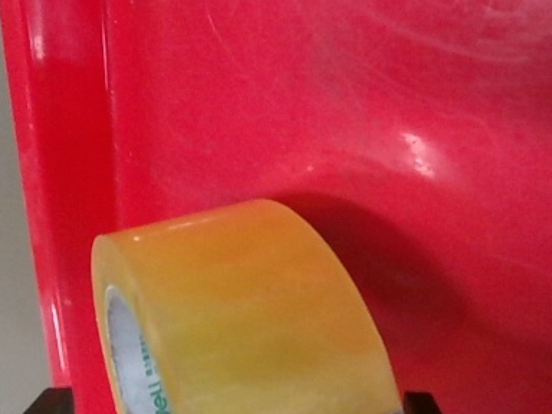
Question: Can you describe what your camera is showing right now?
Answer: A large roll of yellowish, see-through tape lies on a shiny red surface with a raised edge at the left. Dark tips, probably my gripper's, show at the bottom of the view on both sides of the roll. A strip of grey is visible beyond the red edge.

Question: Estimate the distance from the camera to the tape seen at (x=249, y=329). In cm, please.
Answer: Estimated at 12.3 cm.

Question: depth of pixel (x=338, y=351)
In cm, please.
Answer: Around 12.6 cm.

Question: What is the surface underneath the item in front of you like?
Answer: Shiny, scuffed red, like a plastic tray.

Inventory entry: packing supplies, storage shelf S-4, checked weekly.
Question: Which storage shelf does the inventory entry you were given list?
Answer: Shelf S-4.

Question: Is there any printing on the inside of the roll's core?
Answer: Yes, green lettering.

